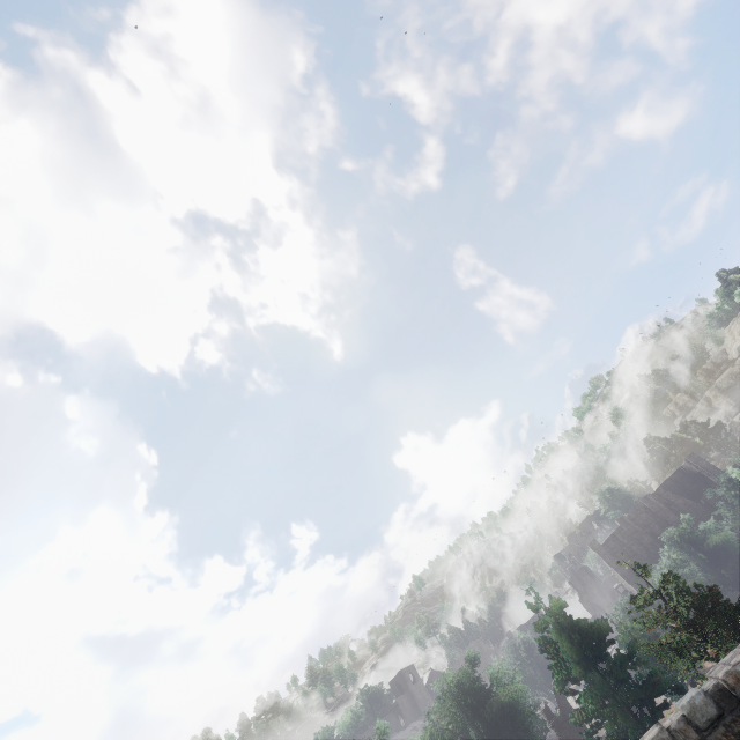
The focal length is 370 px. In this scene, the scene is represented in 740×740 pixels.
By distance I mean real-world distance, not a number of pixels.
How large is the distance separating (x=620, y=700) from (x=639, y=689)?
1147 mm

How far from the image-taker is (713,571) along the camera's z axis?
37031 mm

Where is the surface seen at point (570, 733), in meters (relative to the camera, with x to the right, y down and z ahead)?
(19.03, 34.49, 35.09)

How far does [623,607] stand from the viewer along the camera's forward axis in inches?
1534

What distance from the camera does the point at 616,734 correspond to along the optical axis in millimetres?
19234

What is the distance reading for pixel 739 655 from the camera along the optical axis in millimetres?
8031

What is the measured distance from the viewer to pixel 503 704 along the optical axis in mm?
32531

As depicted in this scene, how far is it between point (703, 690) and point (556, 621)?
16.8m

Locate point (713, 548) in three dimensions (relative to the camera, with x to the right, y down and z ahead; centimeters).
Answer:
(3550, 1844, 3819)

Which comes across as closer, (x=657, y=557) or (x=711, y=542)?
(x=711, y=542)

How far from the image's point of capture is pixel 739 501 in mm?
39875

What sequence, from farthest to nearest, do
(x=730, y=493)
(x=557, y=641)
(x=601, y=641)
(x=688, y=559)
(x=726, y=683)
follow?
(x=730, y=493) > (x=688, y=559) > (x=557, y=641) > (x=601, y=641) > (x=726, y=683)

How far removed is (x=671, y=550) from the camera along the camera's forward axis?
40688mm

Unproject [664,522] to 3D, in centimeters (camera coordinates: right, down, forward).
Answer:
(3805, 1966, 4784)

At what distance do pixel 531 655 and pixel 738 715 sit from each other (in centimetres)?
6303

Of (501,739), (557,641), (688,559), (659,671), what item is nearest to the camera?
(659,671)

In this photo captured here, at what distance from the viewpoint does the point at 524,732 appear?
1225 inches

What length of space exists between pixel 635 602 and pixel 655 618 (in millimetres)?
2076

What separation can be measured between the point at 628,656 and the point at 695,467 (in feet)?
153

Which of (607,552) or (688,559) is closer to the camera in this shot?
(688,559)

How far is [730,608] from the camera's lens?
43.9ft

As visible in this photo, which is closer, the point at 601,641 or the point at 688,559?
the point at 601,641

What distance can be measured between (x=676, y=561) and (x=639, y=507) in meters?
10.1
